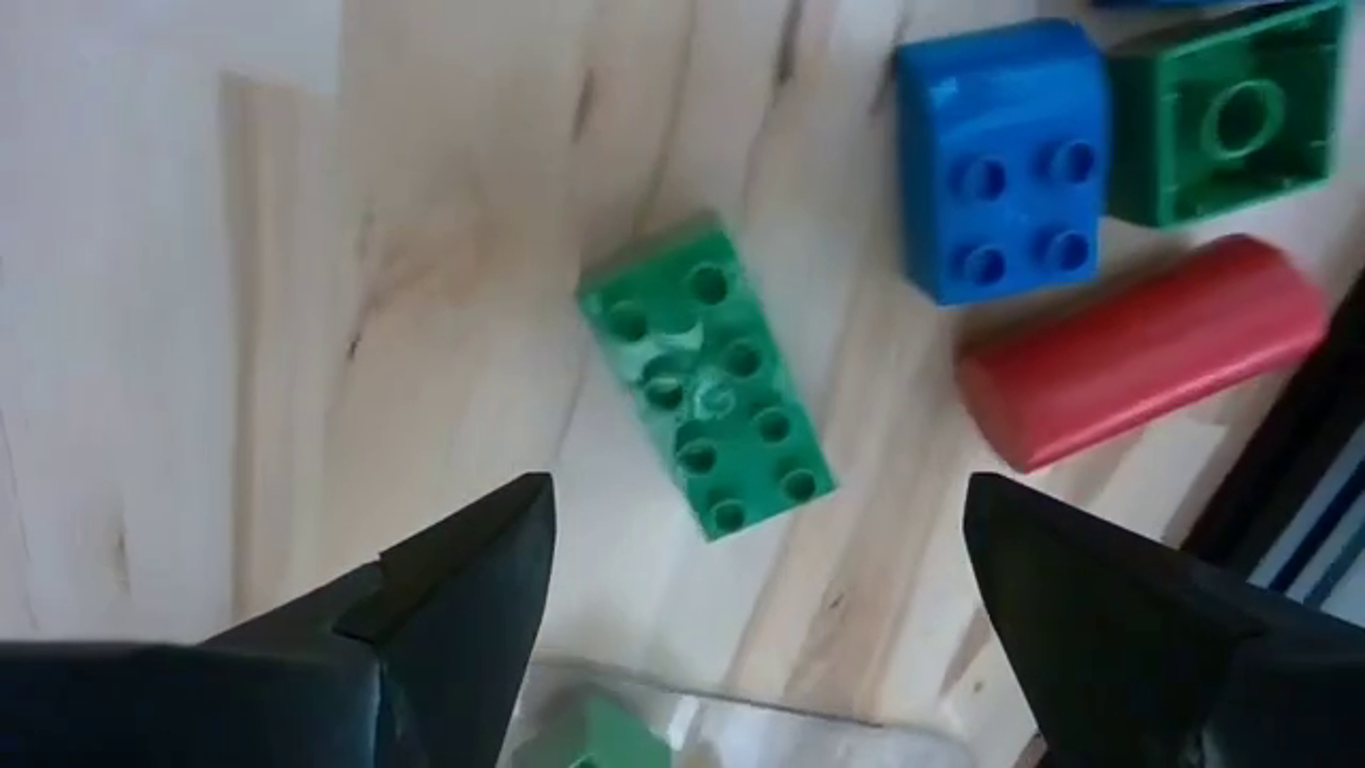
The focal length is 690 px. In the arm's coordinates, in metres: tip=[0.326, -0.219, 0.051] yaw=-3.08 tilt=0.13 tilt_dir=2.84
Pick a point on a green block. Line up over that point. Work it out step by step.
Green block: pixel (670, 308)
Spot straight below the gripper: (725, 414)
Gap right in the picture ≈ -0.011 m
Gap up in the picture ≈ 0.023 m
Picture right, in the arm's axes = (cos(yaw), sin(yaw)) = (cos(-3.08), sin(-3.08)) = (-0.998, -0.062)
Picture up, in the arm's axes = (-sin(yaw), cos(yaw)) = (0.062, -0.998)
Move = gap right * picture right + gap up * picture up = -0.011 * (-0.998, -0.062) + 0.023 * (0.062, -0.998) = (0.012, -0.022) m
New position = tip + move = (0.326, -0.219) + (0.012, -0.022) = (0.338, -0.241) m
Distance to move = sqrt(0.012^2 + (-0.022)^2) = 0.025 m
Lined up already (within 0.02 m)? 0.025 >= 0.02, so no
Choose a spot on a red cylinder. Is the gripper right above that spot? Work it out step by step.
Red cylinder: pixel (1063, 385)
Spot straight below the gripper: (725, 414)
Gap right in the picture ≈ 0.070 m
Gap up in the picture ≈ 0.004 m
Picture right, in the arm's axes = (cos(yaw), sin(yaw)) = (cos(-3.08), sin(-3.08)) = (-0.998, -0.062)
Picture up, in the arm's axes = (-sin(yaw), cos(yaw)) = (0.062, -0.998)
Move = gap right * picture right + gap up * picture up = 0.070 * (-0.998, -0.062) + 0.004 * (0.062, -0.998) = (-0.070, -0.008) m
New position = tip + move = (0.326, -0.219) + (-0.070, -0.008) = (0.256, -0.227) m
Distance to move = sqrt((-0.070)^2 + (-0.008)^2) = 0.070 m
Lined up (within 0.02 m)? 0.070 >= 0.02, so no
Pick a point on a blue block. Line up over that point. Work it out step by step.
Blue block: pixel (1003, 88)
Spot straight below the gripper: (725, 414)
Gap right in the picture ≈ 0.049 m
Gap up in the picture ≈ 0.060 m
Picture right, in the arm's axes = (cos(yaw), sin(yaw)) = (cos(-3.08), sin(-3.08)) = (-0.998, -0.062)
Picture up, in the arm's axes = (-sin(yaw), cos(yaw)) = (0.062, -0.998)
Move = gap right * picture right + gap up * picture up = 0.049 * (-0.998, -0.062) + 0.060 * (0.062, -0.998) = (-0.045, -0.063) m
New position = tip + move = (0.326, -0.219) + (-0.045, -0.063) = (0.281, -0.282) m
Distance to move = sqrt((-0.045)^2 + (-0.063)^2) = 0.077 m
Lined up already (within 0.02 m)? 0.077 >= 0.02, so no
